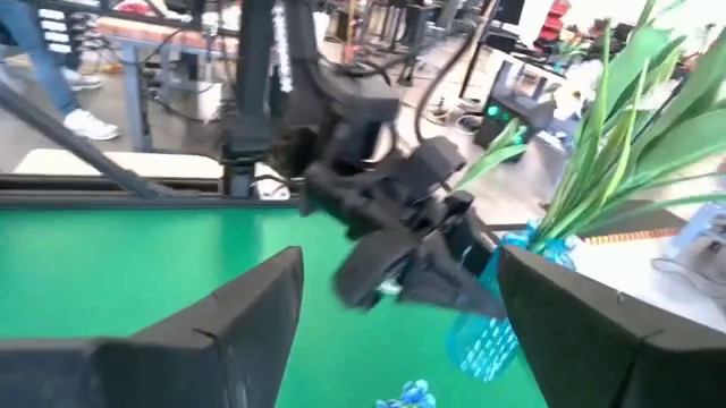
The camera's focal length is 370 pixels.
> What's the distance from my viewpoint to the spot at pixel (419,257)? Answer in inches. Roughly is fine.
11 in
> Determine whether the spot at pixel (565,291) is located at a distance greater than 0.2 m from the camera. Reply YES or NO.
NO
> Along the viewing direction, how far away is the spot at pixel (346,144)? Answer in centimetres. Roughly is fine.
33 cm
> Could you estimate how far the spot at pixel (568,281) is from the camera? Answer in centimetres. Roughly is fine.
8 cm
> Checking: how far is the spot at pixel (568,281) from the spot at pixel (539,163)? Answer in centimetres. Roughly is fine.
418 cm
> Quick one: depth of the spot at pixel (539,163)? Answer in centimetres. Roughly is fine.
383 cm
